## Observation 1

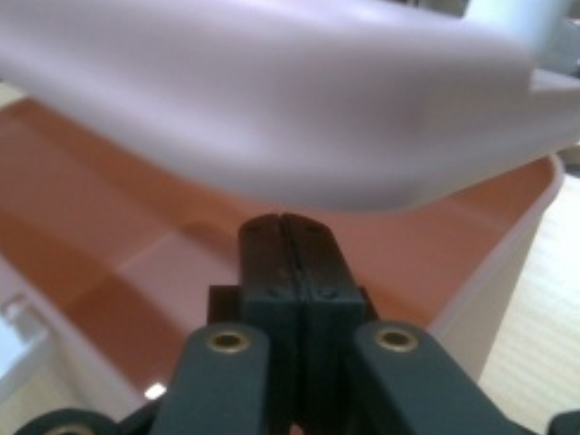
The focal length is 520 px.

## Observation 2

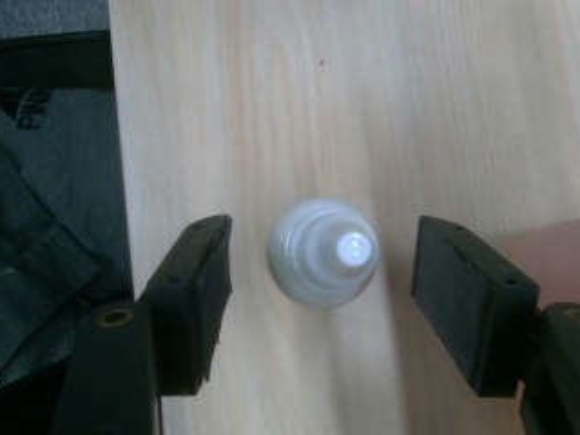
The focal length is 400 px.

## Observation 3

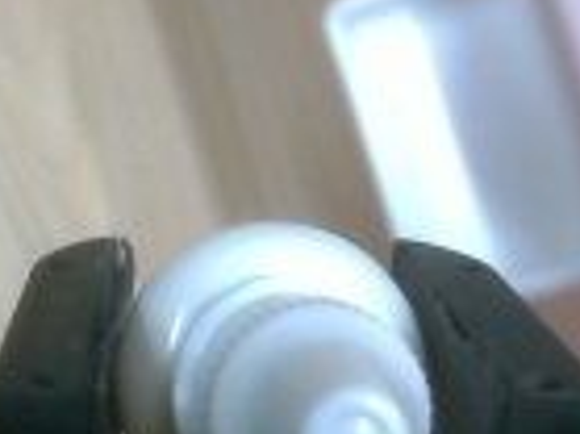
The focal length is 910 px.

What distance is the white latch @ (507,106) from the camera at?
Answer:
In this image, the depth of the white latch @ (507,106) is roughly 4.9 in.
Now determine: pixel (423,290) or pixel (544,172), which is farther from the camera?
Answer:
Of the pair pixel (423,290) and pixel (544,172), the one farther out is pixel (544,172).
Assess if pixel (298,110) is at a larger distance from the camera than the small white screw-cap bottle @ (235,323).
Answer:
yes
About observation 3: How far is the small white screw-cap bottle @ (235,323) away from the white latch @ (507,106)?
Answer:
The distance of the small white screw-cap bottle @ (235,323) from the white latch @ (507,106) is about 2.4 in.
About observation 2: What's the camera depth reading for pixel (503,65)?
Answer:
The camera is separated from pixel (503,65) by 6.5 in.
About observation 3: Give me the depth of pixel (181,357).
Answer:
From the lens, pixel (181,357) is about 3.2 in away.
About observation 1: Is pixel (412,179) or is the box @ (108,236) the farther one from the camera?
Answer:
Of the two, pixel (412,179) and the box @ (108,236), the farther is the box @ (108,236).
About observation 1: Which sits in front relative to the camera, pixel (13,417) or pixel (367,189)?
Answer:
Depth-wise, of pixel (13,417) and pixel (367,189), the nearer is pixel (367,189).
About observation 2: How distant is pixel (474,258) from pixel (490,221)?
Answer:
Pixel (490,221) and pixel (474,258) are 3.7 in apart.
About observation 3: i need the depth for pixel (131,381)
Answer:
Pixel (131,381) has a depth from the camera of 3.3 in.
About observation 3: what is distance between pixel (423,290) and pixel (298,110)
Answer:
The distance from pixel (423,290) to pixel (298,110) is 5.8 in.
